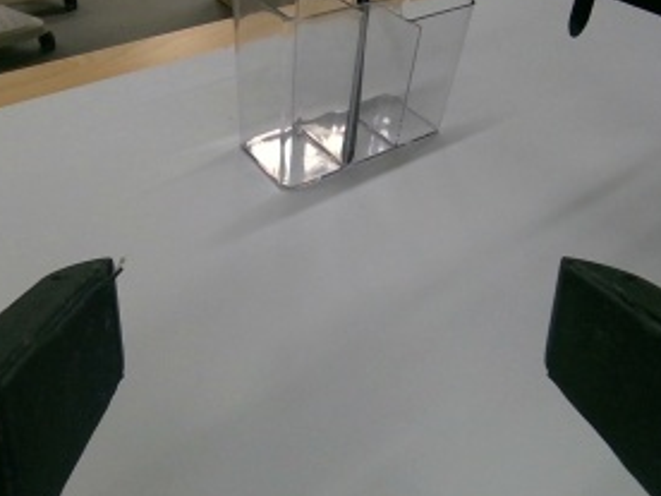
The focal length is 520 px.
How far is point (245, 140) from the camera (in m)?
0.321
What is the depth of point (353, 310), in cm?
24.5
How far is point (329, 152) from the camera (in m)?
0.300
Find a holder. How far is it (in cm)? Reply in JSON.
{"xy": [346, 63], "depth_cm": 26.2}
